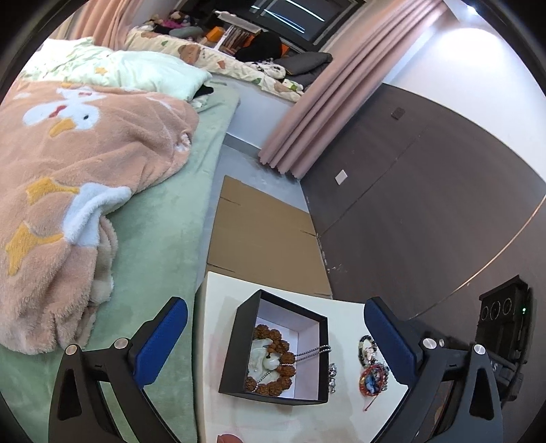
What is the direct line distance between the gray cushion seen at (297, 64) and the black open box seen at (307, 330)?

187.4cm

